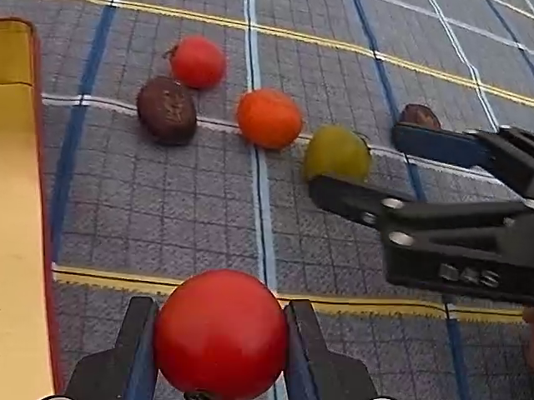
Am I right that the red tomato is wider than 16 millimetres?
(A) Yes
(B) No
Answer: A
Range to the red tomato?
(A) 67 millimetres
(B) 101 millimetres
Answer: B
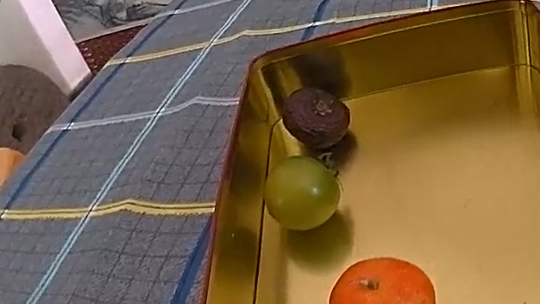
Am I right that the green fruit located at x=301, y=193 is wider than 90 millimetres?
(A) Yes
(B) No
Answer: B
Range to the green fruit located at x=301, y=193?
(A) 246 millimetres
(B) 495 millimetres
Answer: A
